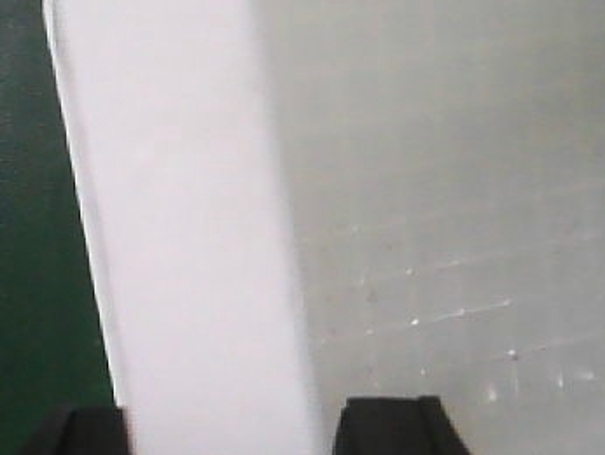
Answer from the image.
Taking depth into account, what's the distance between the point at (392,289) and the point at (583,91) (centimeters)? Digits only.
10.0
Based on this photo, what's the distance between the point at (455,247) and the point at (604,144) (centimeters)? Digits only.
6.8
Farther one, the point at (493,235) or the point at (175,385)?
point at (493,235)
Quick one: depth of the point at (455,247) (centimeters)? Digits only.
31.2
